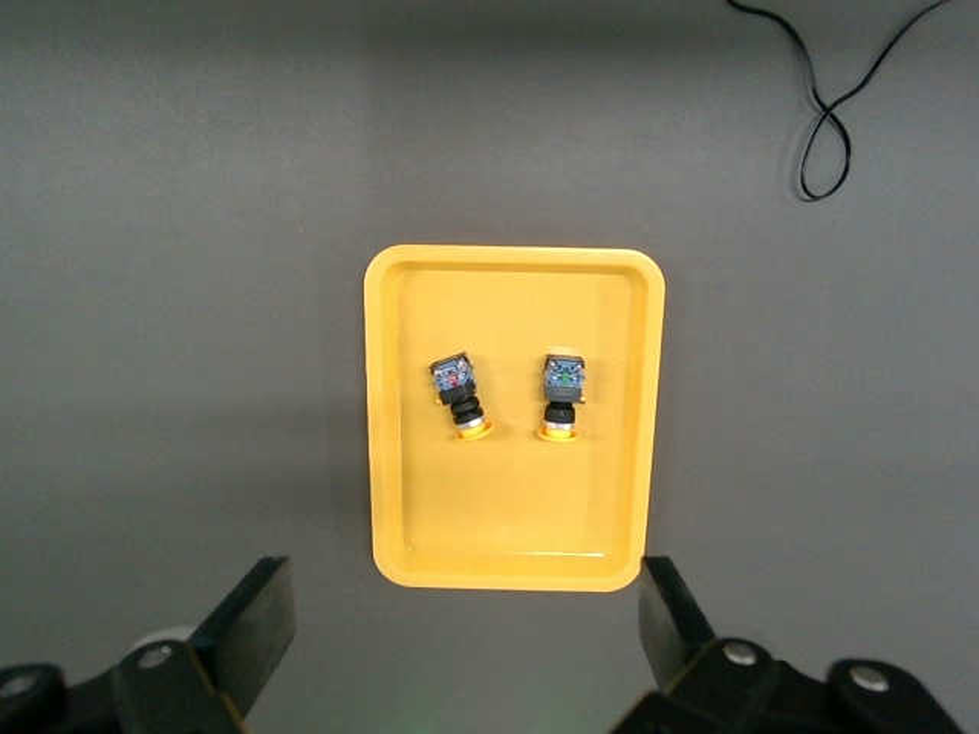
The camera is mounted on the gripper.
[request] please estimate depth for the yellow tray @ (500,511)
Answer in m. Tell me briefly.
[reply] The depth of the yellow tray @ (500,511) is 0.594 metres.
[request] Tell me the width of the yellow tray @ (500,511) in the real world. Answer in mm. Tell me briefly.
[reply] In reality, the yellow tray @ (500,511) is 262 millimetres wide.
